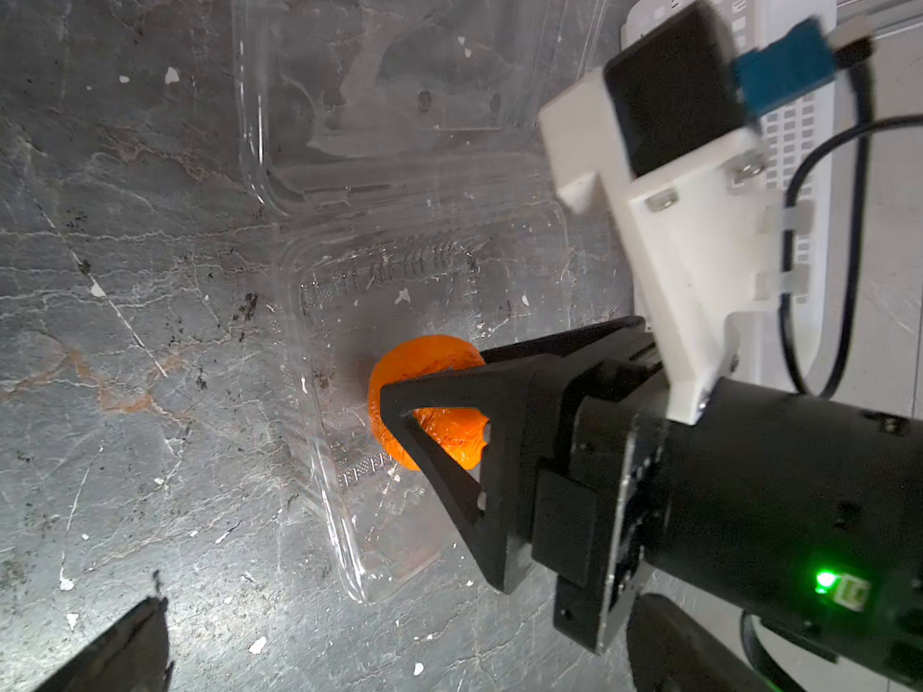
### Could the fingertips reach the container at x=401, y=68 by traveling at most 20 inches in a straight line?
yes

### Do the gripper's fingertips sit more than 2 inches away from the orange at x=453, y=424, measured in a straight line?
yes

